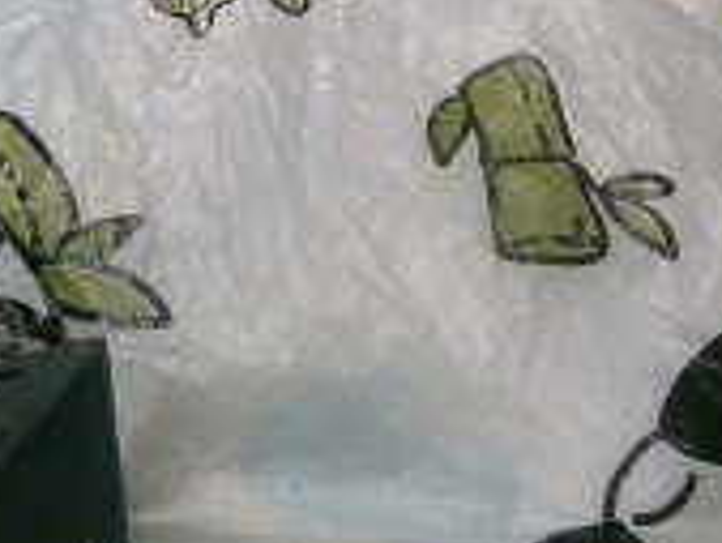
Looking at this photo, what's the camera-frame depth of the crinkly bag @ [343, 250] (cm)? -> 14.0cm
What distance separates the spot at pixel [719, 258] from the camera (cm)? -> 13.6cm
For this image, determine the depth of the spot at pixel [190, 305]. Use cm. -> 13.9cm
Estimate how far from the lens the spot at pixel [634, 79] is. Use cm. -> 15.0cm
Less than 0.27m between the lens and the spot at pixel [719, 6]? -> Yes
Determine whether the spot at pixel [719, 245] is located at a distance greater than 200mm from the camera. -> No
